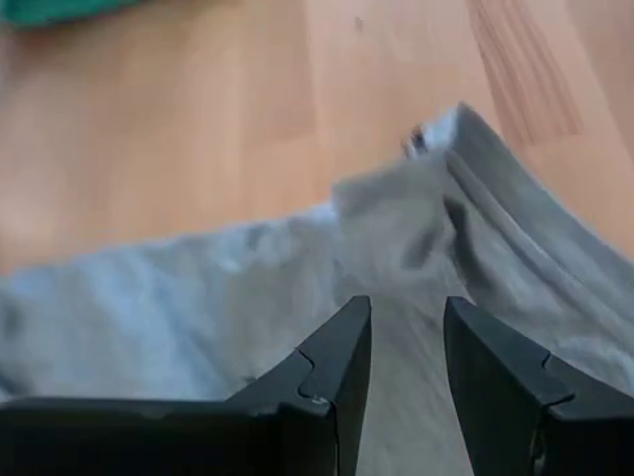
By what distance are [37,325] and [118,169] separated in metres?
0.103

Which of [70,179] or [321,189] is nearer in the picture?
[321,189]

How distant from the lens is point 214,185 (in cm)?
24.9

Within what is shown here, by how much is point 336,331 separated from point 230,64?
0.797 ft

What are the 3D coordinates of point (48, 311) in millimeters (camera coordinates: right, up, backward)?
(-148, -41, -248)

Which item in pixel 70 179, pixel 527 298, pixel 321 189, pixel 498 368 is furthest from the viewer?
pixel 70 179

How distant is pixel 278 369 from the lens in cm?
6.8

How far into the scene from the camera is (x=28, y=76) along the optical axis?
1.192 feet

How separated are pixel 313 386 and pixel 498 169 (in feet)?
0.489

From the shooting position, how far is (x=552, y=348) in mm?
150

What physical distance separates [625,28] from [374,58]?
0.123 m

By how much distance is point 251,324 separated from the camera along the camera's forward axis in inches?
7.77

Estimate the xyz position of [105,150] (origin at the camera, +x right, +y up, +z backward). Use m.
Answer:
(-0.140, 0.058, -0.297)

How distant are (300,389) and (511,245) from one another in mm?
135

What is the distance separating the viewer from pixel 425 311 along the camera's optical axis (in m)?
0.162

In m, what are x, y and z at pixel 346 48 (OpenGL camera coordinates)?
(0.018, 0.110, -0.248)

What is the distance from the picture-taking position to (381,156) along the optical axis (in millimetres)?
214

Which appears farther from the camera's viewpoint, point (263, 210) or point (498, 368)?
point (263, 210)

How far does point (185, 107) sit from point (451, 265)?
0.201 m

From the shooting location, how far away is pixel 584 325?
14.9 centimetres

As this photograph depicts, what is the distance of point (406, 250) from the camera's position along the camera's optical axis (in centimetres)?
16.8

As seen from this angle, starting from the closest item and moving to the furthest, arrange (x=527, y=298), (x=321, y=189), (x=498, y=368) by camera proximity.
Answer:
(x=498, y=368), (x=527, y=298), (x=321, y=189)

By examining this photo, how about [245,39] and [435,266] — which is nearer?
[435,266]
